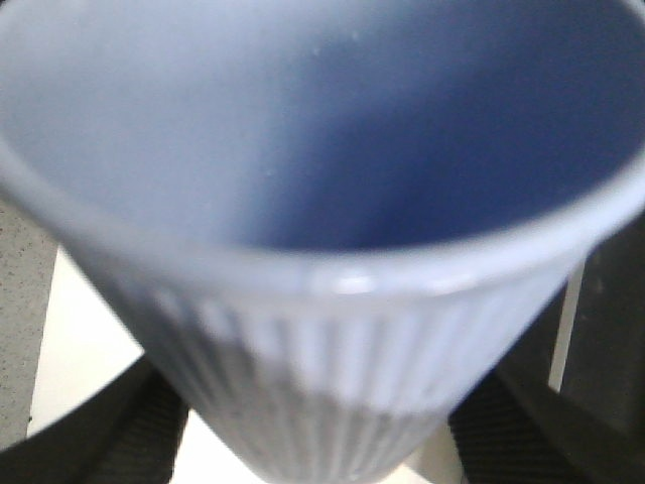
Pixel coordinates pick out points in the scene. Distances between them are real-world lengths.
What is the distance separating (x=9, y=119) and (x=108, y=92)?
21 mm

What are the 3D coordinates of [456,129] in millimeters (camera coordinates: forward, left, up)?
(104, -27, 21)

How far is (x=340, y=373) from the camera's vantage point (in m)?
0.063

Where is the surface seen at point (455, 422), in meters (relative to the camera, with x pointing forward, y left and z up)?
(0.110, -0.029, -0.042)

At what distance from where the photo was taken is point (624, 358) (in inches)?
11.69

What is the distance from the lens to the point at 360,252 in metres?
0.138

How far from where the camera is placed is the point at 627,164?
0.231 feet

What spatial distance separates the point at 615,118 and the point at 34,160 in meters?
0.085

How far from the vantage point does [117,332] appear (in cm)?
36.5

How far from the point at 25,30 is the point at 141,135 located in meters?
0.026

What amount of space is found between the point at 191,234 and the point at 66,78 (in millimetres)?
44

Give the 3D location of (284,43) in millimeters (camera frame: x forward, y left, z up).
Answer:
(104, 9, 39)

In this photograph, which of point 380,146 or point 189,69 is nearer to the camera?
point 189,69

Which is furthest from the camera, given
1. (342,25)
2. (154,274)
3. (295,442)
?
(342,25)

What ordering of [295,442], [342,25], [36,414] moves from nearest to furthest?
[295,442], [342,25], [36,414]

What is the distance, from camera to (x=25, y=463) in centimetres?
6.7

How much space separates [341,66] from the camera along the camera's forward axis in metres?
0.109

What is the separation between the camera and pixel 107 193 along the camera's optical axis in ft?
0.285

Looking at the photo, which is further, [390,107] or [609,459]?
[390,107]

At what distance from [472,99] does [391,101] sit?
0.061ft

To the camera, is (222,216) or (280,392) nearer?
(280,392)

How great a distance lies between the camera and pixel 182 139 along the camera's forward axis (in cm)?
10.2

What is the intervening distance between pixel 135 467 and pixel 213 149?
6.4cm
